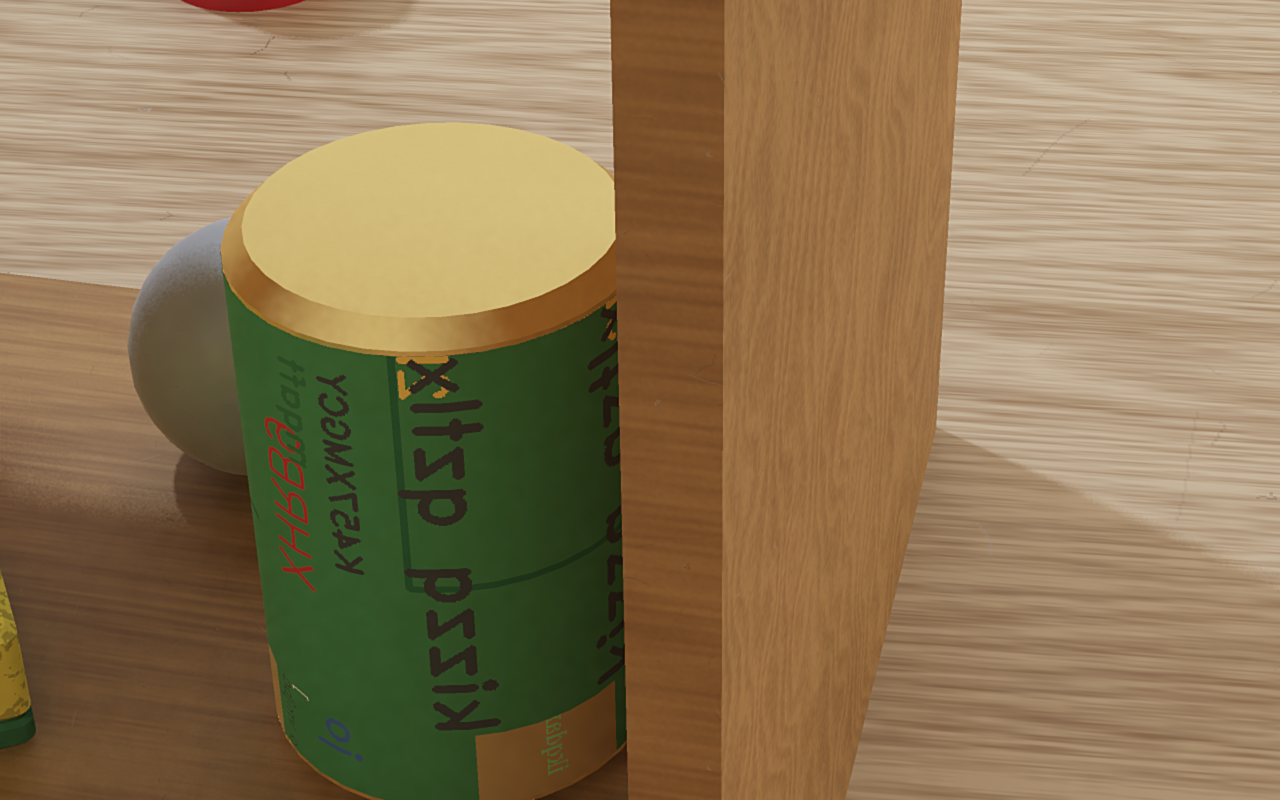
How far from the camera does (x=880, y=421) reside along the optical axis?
0.492 m

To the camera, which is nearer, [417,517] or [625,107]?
[625,107]

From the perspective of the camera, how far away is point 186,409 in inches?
21.65

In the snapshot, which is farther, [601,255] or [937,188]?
[937,188]

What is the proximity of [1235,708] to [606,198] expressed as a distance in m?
0.175

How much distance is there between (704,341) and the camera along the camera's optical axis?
0.311m

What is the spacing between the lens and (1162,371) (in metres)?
0.631

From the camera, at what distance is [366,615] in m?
0.462

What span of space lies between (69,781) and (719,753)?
7.66 inches

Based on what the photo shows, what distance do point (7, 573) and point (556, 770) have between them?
0.138 m

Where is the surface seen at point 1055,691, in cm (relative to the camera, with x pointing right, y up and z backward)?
(8.5, -5.9, -53.7)

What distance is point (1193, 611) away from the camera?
55.7cm

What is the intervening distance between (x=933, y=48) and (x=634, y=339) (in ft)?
0.688

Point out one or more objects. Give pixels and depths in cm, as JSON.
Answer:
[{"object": "can", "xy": [436, 458], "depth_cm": 44.0}]

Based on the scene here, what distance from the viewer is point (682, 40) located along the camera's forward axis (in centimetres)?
29.0

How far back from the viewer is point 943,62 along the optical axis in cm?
52.8

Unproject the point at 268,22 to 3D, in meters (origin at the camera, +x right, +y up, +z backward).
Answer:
(-0.112, 0.113, -0.791)
